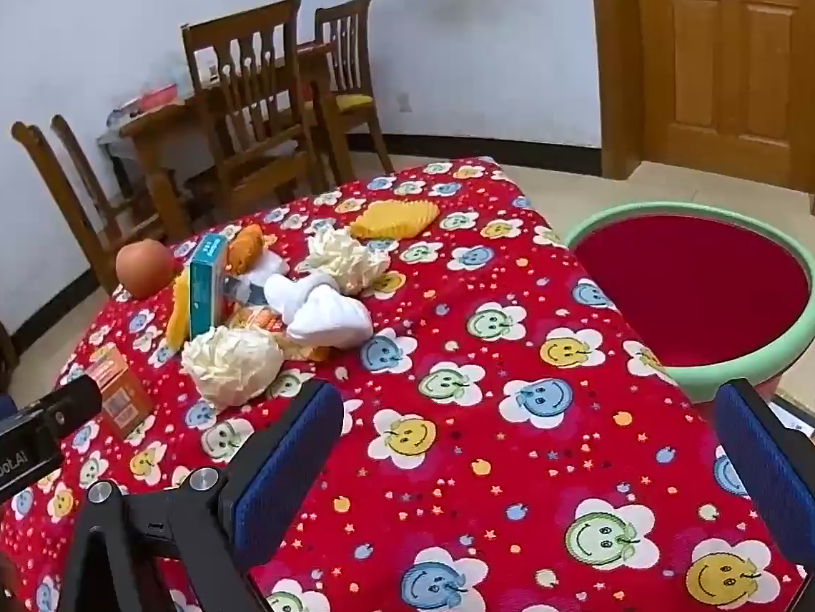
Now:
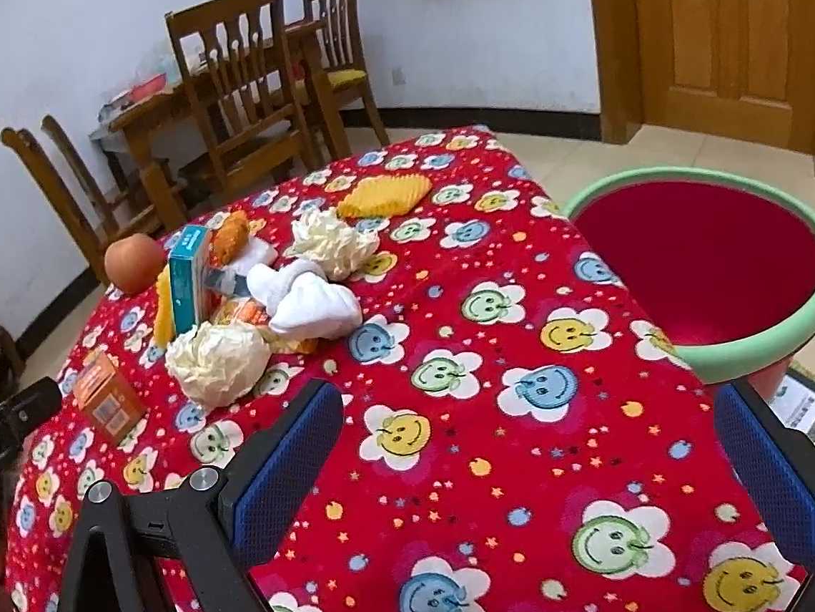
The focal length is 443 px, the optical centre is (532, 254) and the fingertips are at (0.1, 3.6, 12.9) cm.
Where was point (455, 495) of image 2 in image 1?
[457, 492]
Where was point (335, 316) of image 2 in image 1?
[349, 326]
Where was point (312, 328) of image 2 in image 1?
[327, 336]
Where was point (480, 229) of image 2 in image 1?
[485, 254]
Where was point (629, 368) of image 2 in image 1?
[620, 383]
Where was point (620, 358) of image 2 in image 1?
[613, 373]
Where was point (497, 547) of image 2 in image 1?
[495, 539]
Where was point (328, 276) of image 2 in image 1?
[342, 290]
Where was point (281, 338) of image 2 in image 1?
[295, 345]
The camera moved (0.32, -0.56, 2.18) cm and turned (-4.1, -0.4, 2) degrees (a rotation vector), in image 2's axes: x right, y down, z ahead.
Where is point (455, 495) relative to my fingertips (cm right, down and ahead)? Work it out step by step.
Match in image 1: (457, 492)
Lens distortion: large, but it mostly cancels out here
Without the rotation = (457, 492) rotated by (4.1, 0.4, -2) degrees = (470, 455)
Parallax in y = 455 - 495 = -40 px
Pixels from centre = 455 - 254 = 201 px
Depth = (focal length × move down - pixels from centre × move ahead) / parallax = (443 × (-0.56) - 201 × 2.18) / (-40) = (-248.08 - 438.18) / (-40) = -686.26 / (-40) = 17.2 cm
Right of the camera ≈ -3.3 cm
Down from the camera ≈ 10.6 cm
From the fingertips = (right, down, depth) - fingertips = (-3.3, 10.6, 17.2) - (0.1, 3.6, 12.9) = (-3.4, 7.0, 4.3) cm
If I closed now, would that point be between the fingertips? no
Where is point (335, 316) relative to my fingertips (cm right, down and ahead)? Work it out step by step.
Match in image 1: (349, 326)
Lens distortion: too large to triangulate
Estimated depth ≈ 22.6 cm
Right of the camera ≈ -10.9 cm
Down from the camera ≈ 3.4 cm
From the fingertips = (right, down, depth) - fingertips = (-10.9, 3.4, 22.6) - (0.1, 3.6, 12.9) = (-11.0, -0.2, 9.7) cm
If I closed now, would that point be between the fingertips? no
